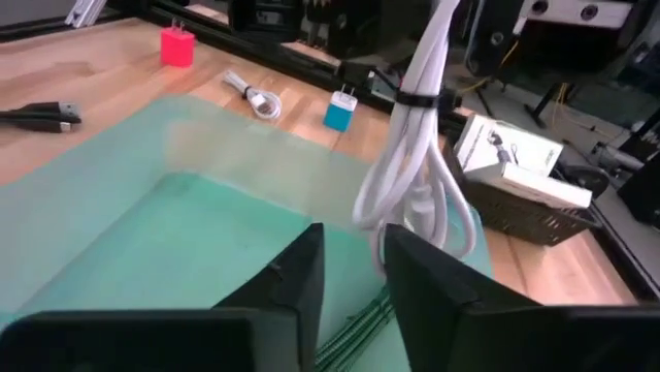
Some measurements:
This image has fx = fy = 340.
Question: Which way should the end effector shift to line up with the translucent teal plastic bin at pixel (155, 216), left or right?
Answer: left

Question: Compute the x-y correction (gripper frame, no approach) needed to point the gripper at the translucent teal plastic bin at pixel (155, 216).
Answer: 137 mm to the left and 53 mm down

